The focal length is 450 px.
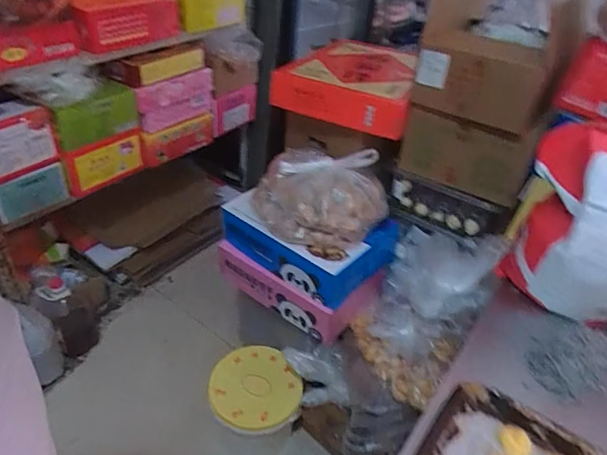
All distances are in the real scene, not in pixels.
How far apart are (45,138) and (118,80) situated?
10.69 inches

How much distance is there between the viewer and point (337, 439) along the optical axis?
1286mm

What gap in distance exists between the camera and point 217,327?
1.750 m

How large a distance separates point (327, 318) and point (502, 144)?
0.549 metres

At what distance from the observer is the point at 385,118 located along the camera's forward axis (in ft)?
3.407

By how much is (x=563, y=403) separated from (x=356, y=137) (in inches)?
27.45

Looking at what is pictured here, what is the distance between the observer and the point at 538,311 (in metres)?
0.847

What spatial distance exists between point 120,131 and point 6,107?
12.31 inches

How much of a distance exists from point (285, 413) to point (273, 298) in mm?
312

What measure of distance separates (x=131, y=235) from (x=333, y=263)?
1.104 metres

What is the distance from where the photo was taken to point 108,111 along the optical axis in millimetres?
1345

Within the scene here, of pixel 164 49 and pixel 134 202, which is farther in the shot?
pixel 134 202

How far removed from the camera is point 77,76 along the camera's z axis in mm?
1259

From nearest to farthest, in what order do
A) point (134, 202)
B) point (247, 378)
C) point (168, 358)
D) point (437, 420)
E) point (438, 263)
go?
1. point (437, 420)
2. point (438, 263)
3. point (247, 378)
4. point (168, 358)
5. point (134, 202)

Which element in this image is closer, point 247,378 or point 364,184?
point 364,184

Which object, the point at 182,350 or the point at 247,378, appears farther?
the point at 182,350

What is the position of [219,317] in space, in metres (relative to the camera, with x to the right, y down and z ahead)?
(-0.327, 0.352, 1.767)

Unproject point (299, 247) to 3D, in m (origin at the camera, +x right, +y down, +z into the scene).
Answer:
(-0.009, 0.048, 1.060)

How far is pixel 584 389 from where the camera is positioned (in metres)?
0.711

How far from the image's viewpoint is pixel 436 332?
1032 millimetres

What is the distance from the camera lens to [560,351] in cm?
73.6

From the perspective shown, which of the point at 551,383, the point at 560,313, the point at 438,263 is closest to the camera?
the point at 551,383

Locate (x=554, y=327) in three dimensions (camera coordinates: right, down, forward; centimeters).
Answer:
(45.0, 17.8, 80.9)
